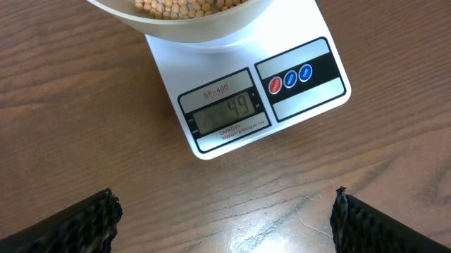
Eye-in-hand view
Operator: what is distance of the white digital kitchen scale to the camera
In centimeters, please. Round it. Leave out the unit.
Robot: 20
